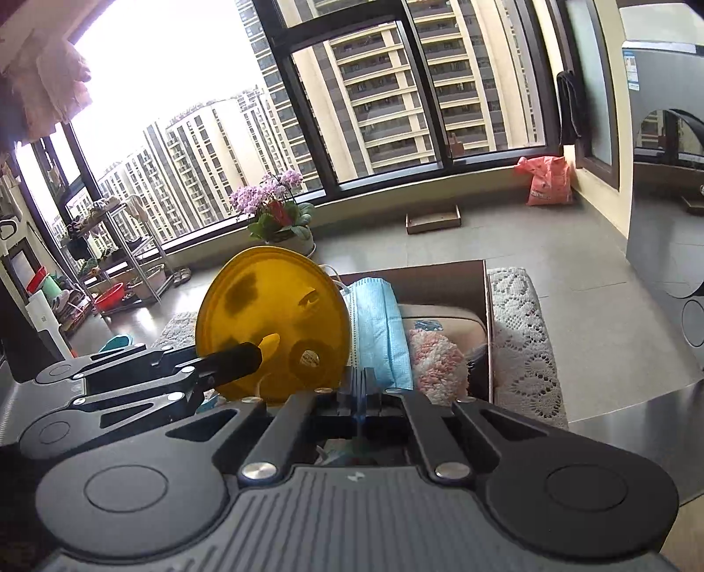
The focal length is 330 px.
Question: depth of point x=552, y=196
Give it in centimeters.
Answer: 142 cm

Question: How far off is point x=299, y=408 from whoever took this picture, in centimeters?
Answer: 8 cm

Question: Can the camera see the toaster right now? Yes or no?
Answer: no

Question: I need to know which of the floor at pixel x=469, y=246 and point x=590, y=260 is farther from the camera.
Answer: the floor at pixel x=469, y=246

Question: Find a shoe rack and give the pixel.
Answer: x=114, y=250

